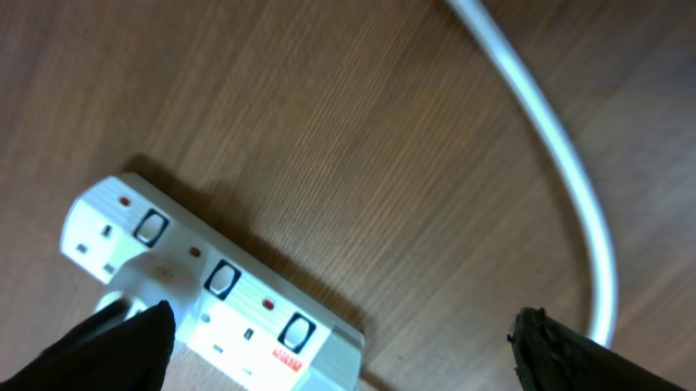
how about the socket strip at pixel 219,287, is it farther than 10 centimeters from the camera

yes

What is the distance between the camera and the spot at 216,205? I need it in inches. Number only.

8.8

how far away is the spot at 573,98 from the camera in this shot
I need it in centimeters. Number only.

17.1

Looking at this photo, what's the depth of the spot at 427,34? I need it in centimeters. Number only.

17.9

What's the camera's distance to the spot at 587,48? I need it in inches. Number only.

6.5

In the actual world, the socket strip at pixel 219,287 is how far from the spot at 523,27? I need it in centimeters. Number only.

21.3

